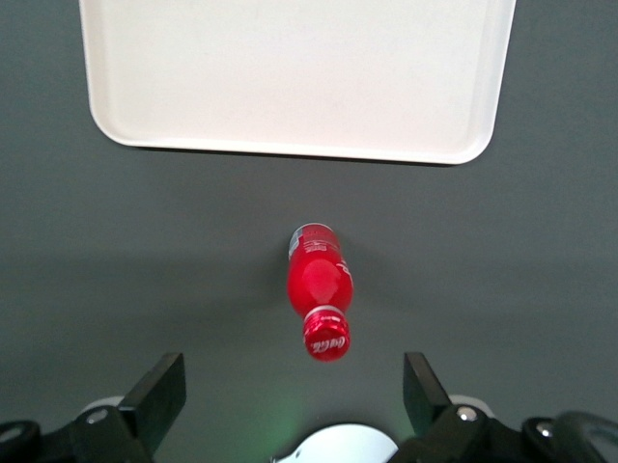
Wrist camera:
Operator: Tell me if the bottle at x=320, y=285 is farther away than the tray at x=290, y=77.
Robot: Nope
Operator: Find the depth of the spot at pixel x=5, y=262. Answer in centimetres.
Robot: 38.0 centimetres
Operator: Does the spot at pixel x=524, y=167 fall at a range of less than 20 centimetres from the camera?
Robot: Nope
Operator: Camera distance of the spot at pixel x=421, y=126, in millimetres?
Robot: 369 millimetres
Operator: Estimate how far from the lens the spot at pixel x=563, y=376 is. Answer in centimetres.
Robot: 46.4 centimetres
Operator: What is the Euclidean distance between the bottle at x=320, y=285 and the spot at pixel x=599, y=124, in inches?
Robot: 13.7 inches
